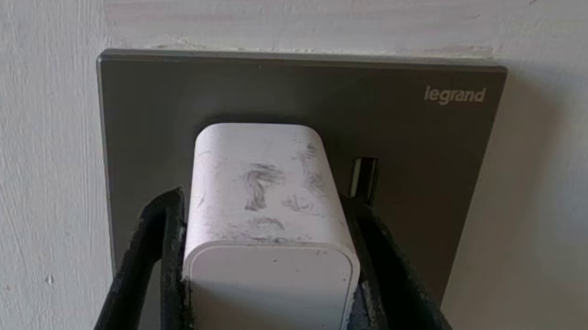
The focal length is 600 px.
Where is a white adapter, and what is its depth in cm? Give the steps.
Location: (271, 265)
Opposite edges: (186, 287), (353, 294)
Size in pixels = sqrt((353 - 186)^2 + (294 - 287)^2) = 167 px
Physical size: about 2.9 cm
Depth = focal length * physical size / size in pixels = 600 * 2.9 / 167 = 10.4 cm
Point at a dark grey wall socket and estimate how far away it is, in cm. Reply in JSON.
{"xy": [423, 137], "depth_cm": 13.4}
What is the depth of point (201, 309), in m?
0.105
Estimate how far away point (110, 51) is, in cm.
13.2
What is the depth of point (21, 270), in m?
0.167
